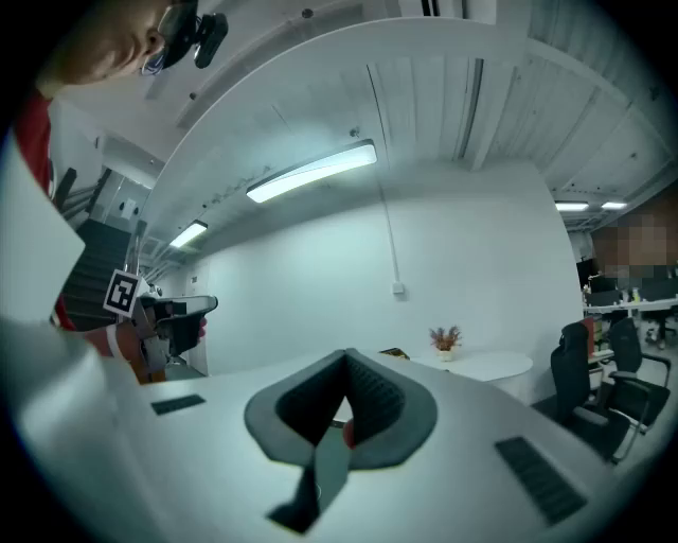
Prompt: Estimate how far from the lens the spot at pixel 381,134 is.
A) 1.15 m B) 1.81 m
Response: A) 1.15 m

Prompt: Estimate how far from the lens the spot at pixel 452,184 is.
A) 1.31 m B) 0.88 m C) 1.95 m
Response: A) 1.31 m

Prompt: Estimate how far from the lens the spot at pixel 434,339 is.
A) 1.03 m B) 0.34 m C) 0.20 m D) 0.60 m
Response: A) 1.03 m

